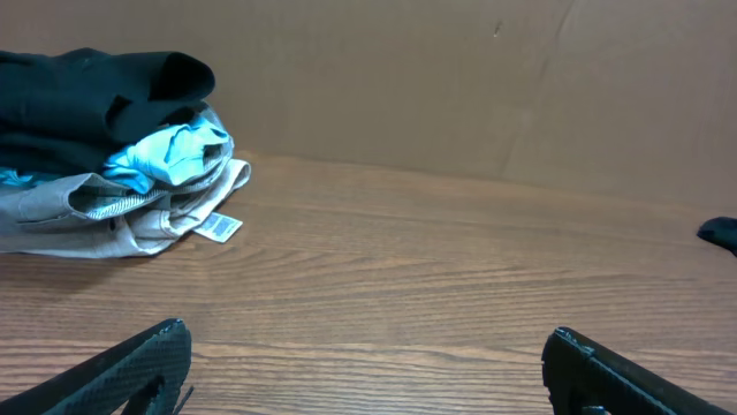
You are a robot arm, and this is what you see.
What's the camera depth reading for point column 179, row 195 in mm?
about 364 mm
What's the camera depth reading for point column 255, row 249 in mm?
about 389 mm
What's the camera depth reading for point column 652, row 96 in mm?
about 633 mm
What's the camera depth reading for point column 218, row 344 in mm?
about 283 mm
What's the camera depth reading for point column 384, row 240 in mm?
about 449 mm
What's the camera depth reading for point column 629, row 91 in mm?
about 622 mm
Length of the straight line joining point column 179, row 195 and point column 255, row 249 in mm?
about 90 mm
